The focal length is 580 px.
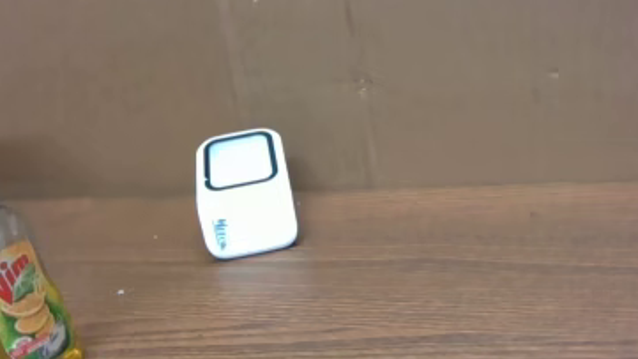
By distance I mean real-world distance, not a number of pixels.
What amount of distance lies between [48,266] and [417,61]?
440 millimetres

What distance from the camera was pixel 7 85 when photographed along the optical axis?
0.77 m

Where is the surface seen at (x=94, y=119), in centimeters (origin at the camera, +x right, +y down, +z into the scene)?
(-28.9, -7.7, 74.8)

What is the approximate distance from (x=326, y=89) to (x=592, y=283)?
336mm

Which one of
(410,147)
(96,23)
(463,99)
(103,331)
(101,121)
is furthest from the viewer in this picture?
(101,121)

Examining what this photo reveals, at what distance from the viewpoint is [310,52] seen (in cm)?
61.9

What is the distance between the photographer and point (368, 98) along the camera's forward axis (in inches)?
24.31

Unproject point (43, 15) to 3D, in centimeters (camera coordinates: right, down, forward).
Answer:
(-33.5, -19.9, 71.0)

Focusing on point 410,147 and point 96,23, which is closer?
point 410,147

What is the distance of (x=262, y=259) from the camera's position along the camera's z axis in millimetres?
540

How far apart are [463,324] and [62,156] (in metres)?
0.62

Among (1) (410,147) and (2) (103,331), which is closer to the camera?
(2) (103,331)

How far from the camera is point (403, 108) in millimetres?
610

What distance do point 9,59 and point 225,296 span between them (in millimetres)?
488

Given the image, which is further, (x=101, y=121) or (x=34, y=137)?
(x=34, y=137)

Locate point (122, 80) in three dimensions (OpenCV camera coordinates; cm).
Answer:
(-23.9, -12.0, 70.9)

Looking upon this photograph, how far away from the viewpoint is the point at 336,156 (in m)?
0.66

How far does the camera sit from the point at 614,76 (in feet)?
1.75

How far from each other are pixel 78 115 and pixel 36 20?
0.12 metres

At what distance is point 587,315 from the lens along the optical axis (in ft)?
1.28

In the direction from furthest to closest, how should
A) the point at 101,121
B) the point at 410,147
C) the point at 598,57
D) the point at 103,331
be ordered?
the point at 101,121, the point at 410,147, the point at 598,57, the point at 103,331

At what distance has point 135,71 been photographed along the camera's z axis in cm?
69.9

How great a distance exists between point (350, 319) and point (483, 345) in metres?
0.10
